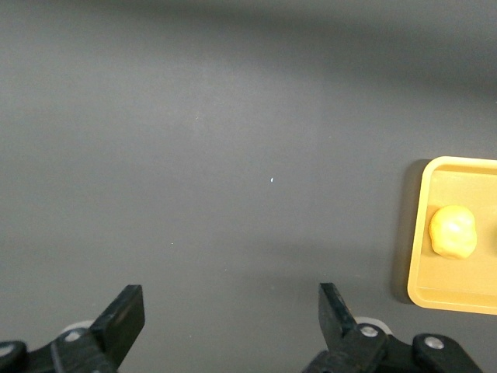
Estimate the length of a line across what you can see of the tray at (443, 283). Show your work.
True size ≈ 26.2 cm
Opposite edges: (451, 309), (463, 158)
Size in pixels = √((463 − 451)² + (309 − 158)²) = 151 px
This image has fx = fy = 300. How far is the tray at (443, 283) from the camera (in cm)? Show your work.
Depth = focal length × true size / size in pixels = 300 × 26.2 / 151 = 52.1 cm
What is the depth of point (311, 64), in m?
0.522
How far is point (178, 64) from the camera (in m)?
0.532
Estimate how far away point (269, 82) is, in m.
0.528
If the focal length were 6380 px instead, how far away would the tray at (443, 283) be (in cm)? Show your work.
Depth = focal length × true size / size in pixels = 6380 × 26.2 / 151 = 1107.0 cm
